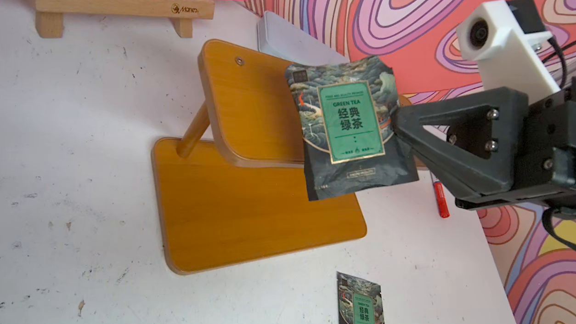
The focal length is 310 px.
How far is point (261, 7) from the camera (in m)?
0.569
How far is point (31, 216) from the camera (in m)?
0.241
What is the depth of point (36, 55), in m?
0.292
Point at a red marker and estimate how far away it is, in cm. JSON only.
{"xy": [440, 203], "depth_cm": 64.4}
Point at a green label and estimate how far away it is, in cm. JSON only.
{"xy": [345, 99], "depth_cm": 20.7}
